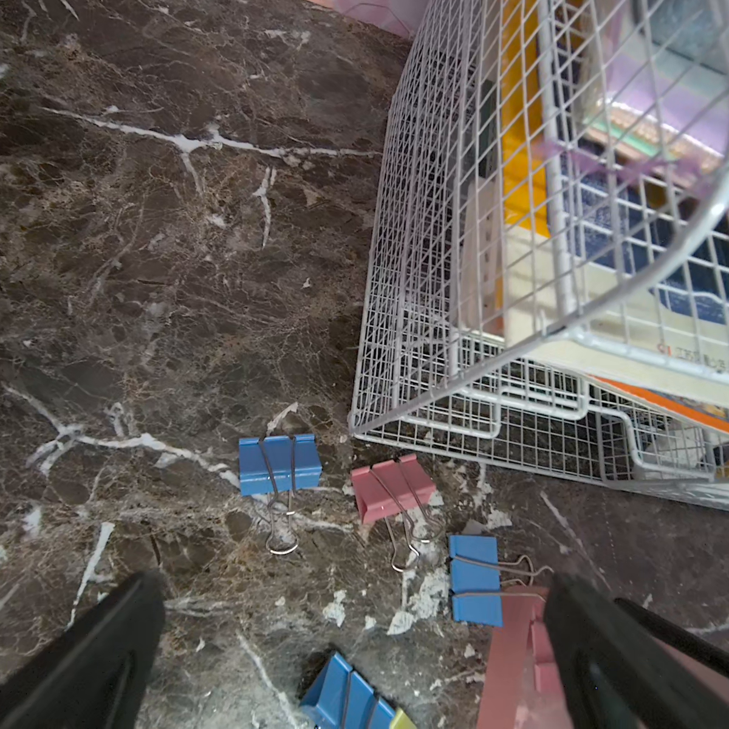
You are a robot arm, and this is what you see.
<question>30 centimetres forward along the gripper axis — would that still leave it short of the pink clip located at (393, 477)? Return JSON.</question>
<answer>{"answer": false}</answer>
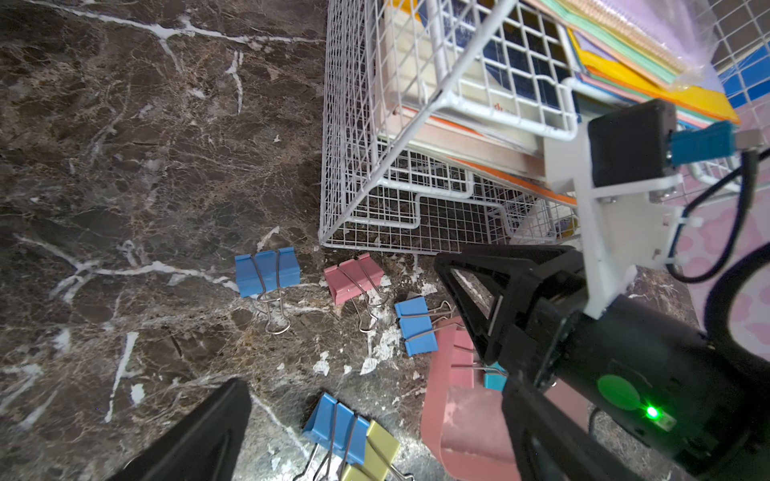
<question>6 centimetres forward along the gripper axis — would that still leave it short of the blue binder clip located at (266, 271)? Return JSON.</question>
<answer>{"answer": true}</answer>
